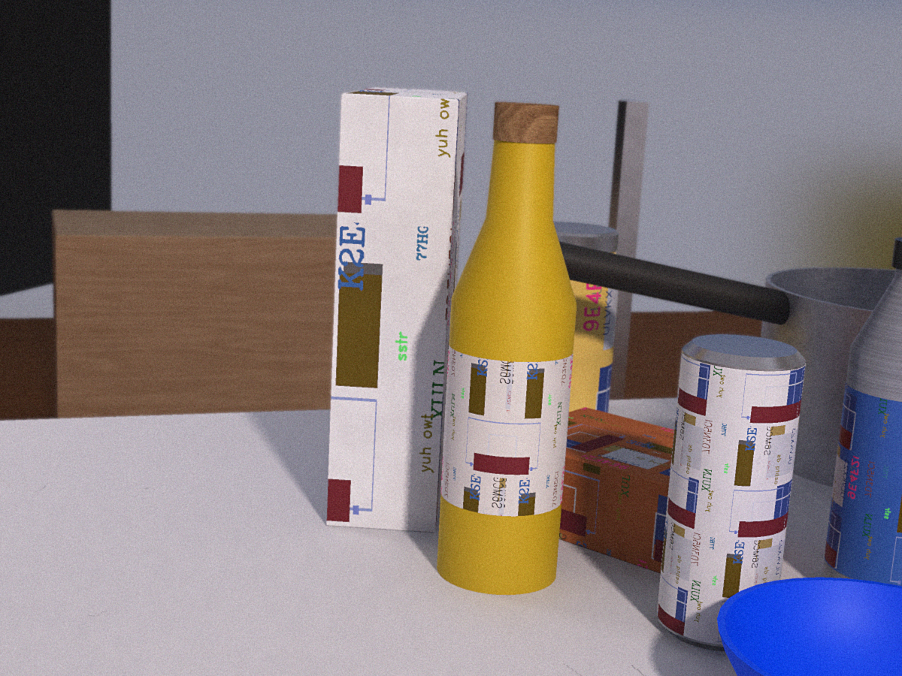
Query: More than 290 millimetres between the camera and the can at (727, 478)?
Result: Yes
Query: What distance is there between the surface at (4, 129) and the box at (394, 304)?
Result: 4976 millimetres or so.
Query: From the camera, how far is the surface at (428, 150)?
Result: Somewhere near 644 millimetres.
